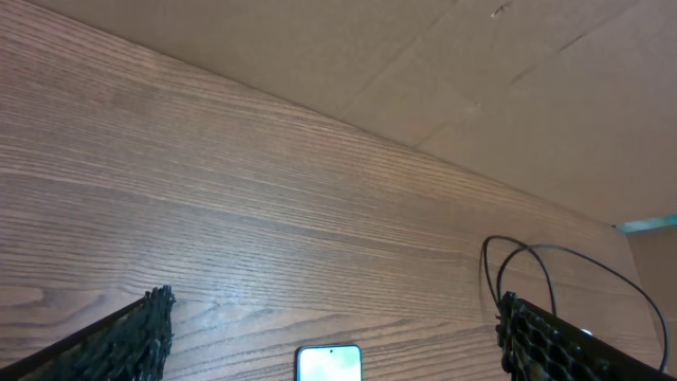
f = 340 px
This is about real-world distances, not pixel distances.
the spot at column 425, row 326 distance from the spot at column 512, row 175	13.2 inches
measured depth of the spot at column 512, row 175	24.4 inches
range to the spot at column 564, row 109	17.9 inches
